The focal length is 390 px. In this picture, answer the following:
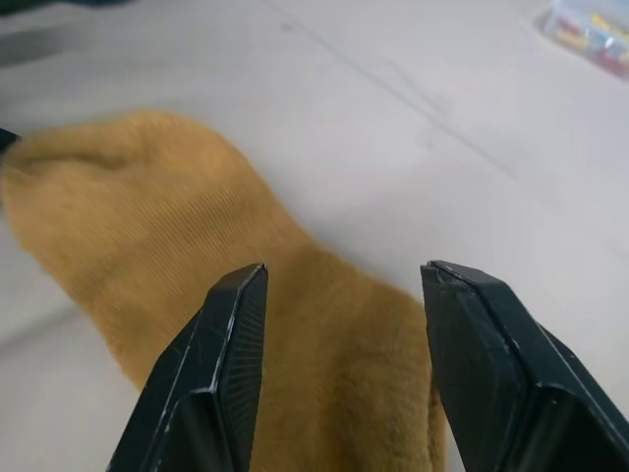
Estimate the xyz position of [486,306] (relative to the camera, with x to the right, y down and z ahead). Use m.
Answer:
(0.033, 0.013, 0.071)

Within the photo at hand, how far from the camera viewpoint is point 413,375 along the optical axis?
101 mm

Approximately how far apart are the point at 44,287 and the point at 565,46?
428 mm

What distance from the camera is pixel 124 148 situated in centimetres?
14.7

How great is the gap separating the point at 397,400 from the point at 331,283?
4.6cm

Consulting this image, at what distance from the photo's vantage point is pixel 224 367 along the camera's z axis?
2.50 inches

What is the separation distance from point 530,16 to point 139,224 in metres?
0.42

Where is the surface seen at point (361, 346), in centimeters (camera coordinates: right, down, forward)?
(1.5, 3.1, 10.8)

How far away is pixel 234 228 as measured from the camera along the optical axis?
142mm

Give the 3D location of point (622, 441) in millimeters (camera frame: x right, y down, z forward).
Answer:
(43, 28, 53)

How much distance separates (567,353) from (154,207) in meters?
0.13

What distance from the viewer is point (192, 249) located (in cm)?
13.1

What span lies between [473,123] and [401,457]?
0.707ft

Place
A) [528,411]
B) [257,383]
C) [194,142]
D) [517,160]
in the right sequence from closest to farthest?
[528,411] → [257,383] → [194,142] → [517,160]

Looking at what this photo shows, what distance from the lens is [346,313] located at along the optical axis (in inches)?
4.71

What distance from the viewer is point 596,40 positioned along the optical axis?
0.34 m

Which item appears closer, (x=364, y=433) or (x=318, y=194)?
(x=364, y=433)

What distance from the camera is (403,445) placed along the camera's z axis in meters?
0.09

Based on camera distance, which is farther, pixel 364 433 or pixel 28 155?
pixel 28 155

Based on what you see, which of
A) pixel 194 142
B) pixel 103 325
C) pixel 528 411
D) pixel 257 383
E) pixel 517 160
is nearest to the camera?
pixel 528 411

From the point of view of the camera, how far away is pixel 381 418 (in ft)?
0.31

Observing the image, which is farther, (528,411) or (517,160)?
(517,160)

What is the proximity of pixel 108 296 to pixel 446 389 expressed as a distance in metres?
0.10
